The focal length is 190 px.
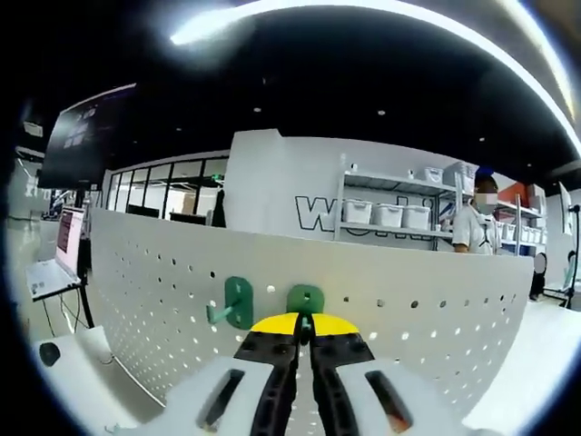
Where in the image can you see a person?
[477, 227]

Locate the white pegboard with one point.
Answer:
[436,336]

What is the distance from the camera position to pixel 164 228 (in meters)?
0.154

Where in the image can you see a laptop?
(54, 259)

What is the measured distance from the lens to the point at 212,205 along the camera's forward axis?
3.479 metres

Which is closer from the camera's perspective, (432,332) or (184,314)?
(432,332)

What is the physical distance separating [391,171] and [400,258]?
275.9 centimetres

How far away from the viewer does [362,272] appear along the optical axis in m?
0.118

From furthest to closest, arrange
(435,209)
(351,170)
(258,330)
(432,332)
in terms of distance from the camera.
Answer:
(435,209), (351,170), (432,332), (258,330)

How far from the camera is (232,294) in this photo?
5.26 inches

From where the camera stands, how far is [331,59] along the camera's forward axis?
4.499ft

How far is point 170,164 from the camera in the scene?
375.6 cm

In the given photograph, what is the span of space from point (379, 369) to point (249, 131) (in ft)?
10.640

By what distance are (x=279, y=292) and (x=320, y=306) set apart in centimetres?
3.0

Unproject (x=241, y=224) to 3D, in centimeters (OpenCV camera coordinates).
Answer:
(-86.0, 2.6, 264.2)

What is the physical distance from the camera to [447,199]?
229.0cm

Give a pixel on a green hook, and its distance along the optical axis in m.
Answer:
(306,299), 0.122 m

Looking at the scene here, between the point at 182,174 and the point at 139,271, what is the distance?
176.20 inches

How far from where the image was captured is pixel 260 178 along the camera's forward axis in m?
2.686

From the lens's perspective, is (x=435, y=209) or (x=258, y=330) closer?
(x=258, y=330)

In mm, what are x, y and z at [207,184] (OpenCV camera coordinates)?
(-1933, -783, 3562)
